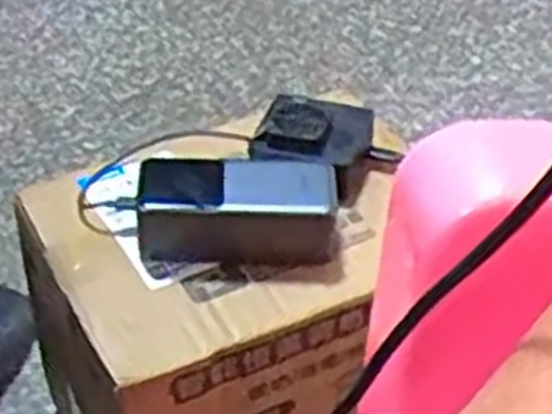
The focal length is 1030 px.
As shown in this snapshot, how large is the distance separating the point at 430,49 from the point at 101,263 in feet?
2.621

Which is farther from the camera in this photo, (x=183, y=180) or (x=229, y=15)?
(x=229, y=15)

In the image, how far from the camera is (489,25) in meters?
1.422

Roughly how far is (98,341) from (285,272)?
0.134 m

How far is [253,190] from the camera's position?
0.677 m

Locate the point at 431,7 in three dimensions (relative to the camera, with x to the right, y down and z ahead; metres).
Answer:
(0.220, -0.281, 1.461)

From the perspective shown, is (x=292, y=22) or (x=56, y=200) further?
(x=292, y=22)

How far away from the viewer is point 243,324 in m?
0.660

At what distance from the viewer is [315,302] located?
67.2cm

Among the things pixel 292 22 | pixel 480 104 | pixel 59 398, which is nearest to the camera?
pixel 59 398

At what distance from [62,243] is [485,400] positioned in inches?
18.34

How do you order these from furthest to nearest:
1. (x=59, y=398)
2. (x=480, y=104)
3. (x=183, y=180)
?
(x=480, y=104) > (x=59, y=398) > (x=183, y=180)

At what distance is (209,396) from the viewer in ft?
2.192

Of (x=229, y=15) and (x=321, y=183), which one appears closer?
(x=321, y=183)

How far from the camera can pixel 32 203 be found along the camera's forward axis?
2.412ft

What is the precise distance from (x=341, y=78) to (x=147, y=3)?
336 mm

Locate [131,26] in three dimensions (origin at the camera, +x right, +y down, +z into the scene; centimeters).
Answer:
(-20.5, -25.7, 145.4)

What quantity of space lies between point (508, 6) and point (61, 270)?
968 mm

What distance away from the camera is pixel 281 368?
687mm

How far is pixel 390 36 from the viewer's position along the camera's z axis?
4.634ft

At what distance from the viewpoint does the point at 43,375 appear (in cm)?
96.3

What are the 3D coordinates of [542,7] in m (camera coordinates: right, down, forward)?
(0.375, -0.280, 1.462)

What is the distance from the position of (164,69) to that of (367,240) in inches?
28.03
